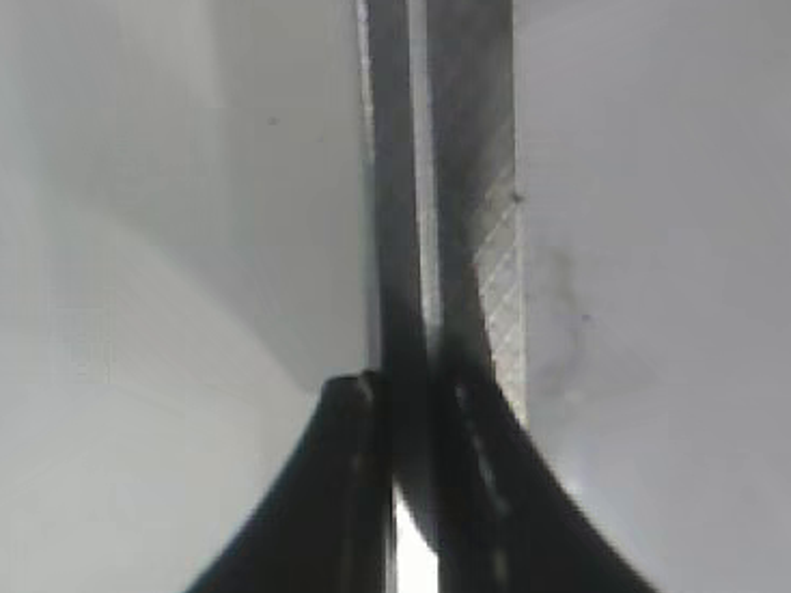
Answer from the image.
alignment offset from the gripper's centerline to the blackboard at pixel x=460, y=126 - right 0.5 cm, then up 3.4 cm
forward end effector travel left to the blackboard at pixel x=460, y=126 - 1.5 cm
